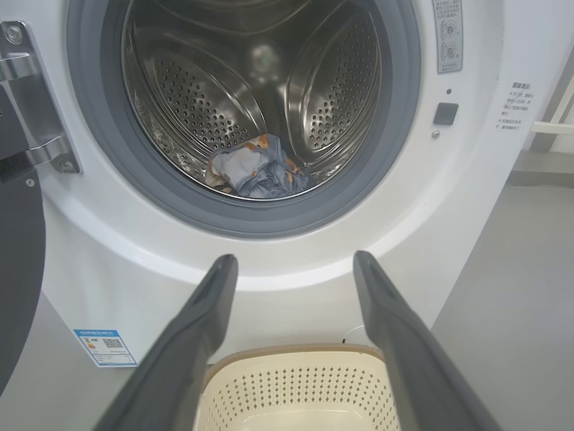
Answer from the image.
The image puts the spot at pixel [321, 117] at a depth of 59.0 centimetres.
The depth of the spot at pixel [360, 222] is 35.7 centimetres.
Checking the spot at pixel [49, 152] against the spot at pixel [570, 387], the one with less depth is the spot at pixel [49, 152].
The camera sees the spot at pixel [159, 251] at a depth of 36.9 centimetres.
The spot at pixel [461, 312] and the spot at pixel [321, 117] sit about 51.8 centimetres from each other.
